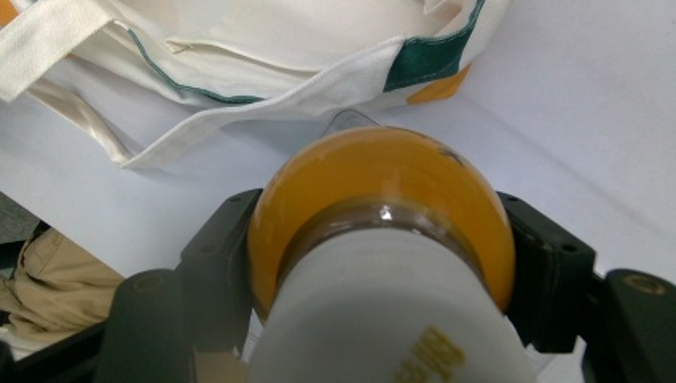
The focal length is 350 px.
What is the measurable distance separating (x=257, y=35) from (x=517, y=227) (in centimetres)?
24.4

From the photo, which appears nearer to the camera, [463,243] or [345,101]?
[463,243]

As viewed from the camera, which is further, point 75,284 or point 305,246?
point 75,284

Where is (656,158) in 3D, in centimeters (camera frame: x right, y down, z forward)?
(23.5, -2.4, 25.4)

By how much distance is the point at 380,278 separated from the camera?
5.3 centimetres

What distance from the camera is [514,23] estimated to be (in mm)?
248

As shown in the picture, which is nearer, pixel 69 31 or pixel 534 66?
pixel 69 31

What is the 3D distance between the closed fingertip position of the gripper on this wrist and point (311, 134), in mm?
172

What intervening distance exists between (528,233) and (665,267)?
28.1cm

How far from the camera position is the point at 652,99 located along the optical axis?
0.247 meters

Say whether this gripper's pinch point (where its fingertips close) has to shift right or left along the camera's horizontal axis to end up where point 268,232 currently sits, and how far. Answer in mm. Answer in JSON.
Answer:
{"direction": "left", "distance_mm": 24}

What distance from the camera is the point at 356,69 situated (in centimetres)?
15.3

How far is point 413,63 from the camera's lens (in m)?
0.159

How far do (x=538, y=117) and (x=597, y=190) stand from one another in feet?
0.238

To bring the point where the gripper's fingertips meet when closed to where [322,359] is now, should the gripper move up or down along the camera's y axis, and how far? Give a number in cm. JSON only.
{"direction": "down", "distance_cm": 1.8}

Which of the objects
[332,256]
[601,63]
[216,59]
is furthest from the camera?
[601,63]

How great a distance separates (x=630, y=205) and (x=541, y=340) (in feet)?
0.842

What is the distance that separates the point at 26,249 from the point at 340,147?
545mm

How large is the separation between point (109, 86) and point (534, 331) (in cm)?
33.4

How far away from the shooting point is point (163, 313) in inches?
2.37

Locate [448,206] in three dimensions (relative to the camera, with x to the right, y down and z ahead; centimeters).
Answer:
(2.4, 0.3, 7.4)

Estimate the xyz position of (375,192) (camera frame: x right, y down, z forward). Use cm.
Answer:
(0.8, 0.0, 7.3)

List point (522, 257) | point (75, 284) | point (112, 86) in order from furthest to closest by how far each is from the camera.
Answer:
point (75, 284) > point (112, 86) > point (522, 257)

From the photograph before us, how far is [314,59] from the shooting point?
0.668ft

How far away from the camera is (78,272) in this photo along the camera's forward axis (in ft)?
1.319

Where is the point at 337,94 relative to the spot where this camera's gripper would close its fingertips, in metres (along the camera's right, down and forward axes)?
(-0.009, -0.052, 0.051)

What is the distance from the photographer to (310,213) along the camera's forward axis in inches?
2.94
